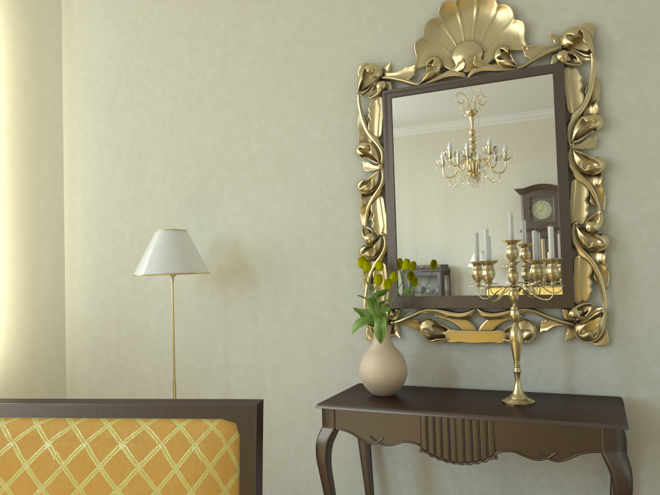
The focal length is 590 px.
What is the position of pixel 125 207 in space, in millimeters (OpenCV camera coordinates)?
(-1228, -243, 3572)

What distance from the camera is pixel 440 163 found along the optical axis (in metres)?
2.74

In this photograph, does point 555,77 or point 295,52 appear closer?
point 555,77

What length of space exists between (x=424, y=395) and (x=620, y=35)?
1.73 metres

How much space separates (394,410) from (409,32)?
1.77m

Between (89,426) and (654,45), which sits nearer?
(89,426)

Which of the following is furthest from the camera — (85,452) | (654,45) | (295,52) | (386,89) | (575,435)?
(295,52)

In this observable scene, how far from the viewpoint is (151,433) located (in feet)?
3.33

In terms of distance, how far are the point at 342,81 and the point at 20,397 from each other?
107 inches

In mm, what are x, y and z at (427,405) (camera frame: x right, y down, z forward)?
(387, 625, 2351)

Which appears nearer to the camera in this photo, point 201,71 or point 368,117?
point 368,117

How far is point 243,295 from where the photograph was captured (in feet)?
10.5

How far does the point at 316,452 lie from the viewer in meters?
2.42

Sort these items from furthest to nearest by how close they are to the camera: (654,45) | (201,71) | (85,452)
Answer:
1. (201,71)
2. (654,45)
3. (85,452)

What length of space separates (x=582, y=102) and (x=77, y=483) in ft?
7.70

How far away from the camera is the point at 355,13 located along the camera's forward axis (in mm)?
2990

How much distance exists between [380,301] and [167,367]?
4.50 ft

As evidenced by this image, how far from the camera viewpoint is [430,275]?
2.74 metres

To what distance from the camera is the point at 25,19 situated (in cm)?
376

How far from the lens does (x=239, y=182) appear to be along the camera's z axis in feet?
10.7

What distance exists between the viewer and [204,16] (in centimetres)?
337

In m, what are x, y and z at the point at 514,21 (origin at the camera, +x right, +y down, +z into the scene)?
(0.82, -1.01, 2.63)

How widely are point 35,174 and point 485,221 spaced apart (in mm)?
2785
